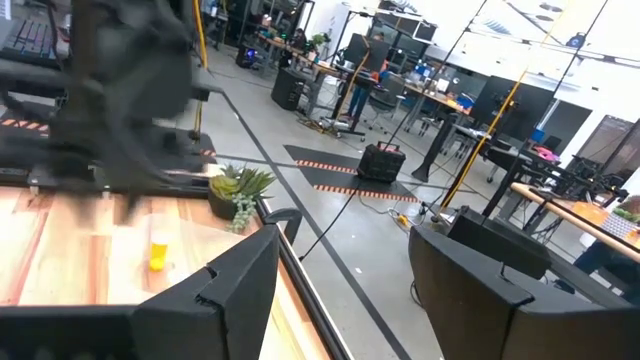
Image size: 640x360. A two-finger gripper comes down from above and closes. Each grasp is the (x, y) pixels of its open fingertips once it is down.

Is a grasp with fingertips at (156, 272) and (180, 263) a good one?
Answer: No

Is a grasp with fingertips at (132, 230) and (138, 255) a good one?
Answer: No

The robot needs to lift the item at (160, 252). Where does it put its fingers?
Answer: [[140, 263], [173, 248]]

